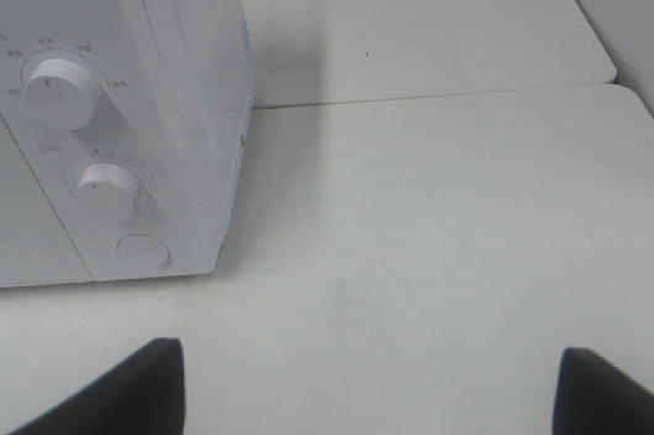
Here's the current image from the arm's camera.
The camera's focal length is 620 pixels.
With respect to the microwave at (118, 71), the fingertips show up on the right side of the frame.
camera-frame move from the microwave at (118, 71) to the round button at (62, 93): 2.6 cm left, 1.5 cm down and 1.0 cm back
